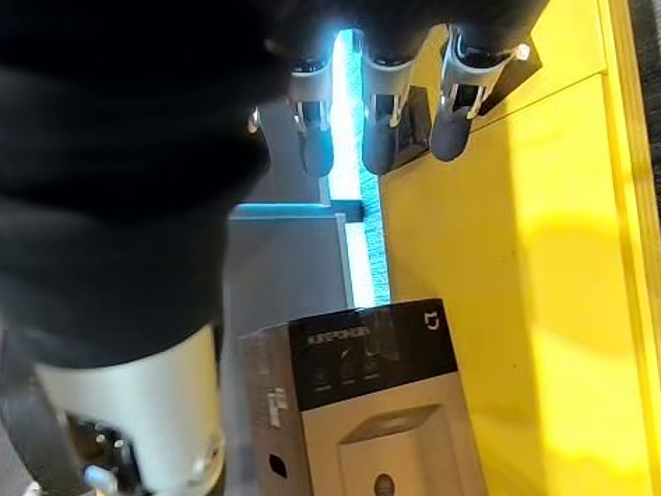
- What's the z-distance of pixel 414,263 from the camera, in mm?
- approx. 655 mm
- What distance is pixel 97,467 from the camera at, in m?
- approx. 0.09 m
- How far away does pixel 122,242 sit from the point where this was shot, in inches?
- approx. 2 in
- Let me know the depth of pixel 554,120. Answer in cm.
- approx. 45 cm
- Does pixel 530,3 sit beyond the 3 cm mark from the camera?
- yes
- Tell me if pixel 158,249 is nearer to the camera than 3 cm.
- no
